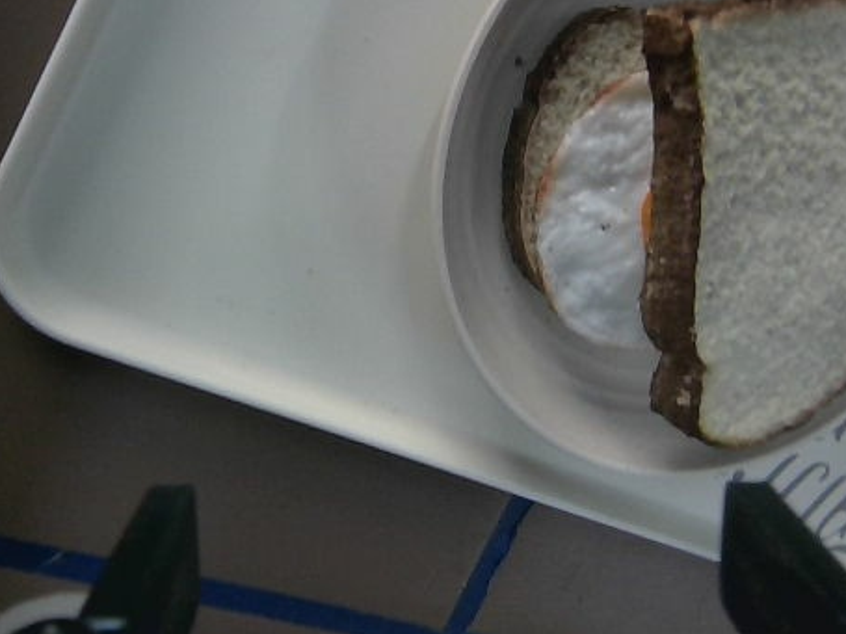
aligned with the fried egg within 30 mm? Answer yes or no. no
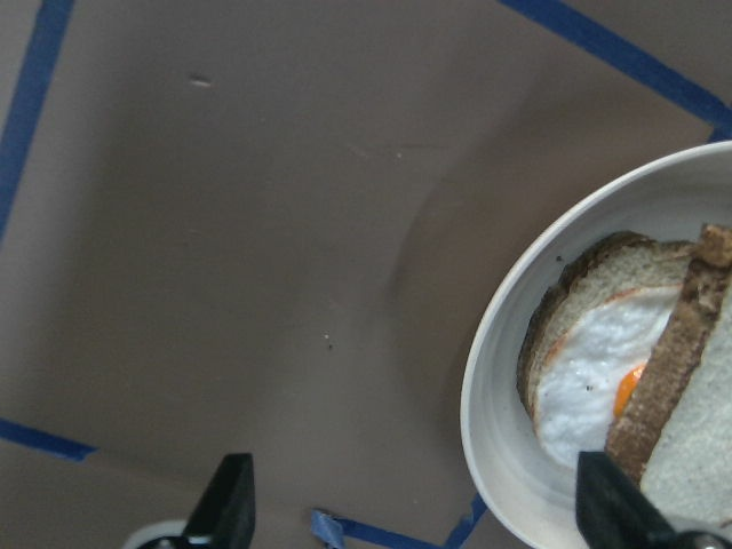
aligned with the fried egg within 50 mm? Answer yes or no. no
